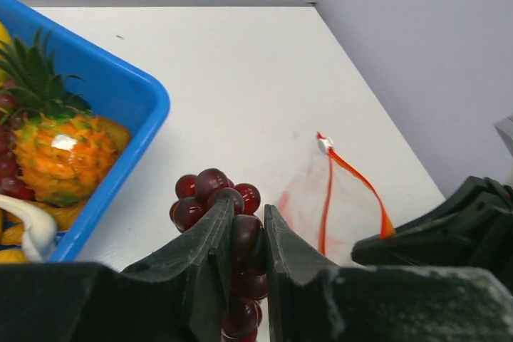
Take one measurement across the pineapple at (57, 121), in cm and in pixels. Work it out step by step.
Physical size ≈ 17.3 cm
Edge pixels: (34, 37), (79, 200)
Size in the image = √((79 - 34)² + (200 - 37)²) = 169 px
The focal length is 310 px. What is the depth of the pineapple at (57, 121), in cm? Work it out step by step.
Depth = focal length × physical size / size in the image = 310 × 17.3 / 169 = 31.7 cm
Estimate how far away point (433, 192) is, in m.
0.749
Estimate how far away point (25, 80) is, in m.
0.311
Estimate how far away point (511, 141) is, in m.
0.204
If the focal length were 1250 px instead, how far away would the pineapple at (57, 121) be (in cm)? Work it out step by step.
Depth = focal length × physical size / size in the image = 1250 × 17.3 / 169 = 128.0 cm
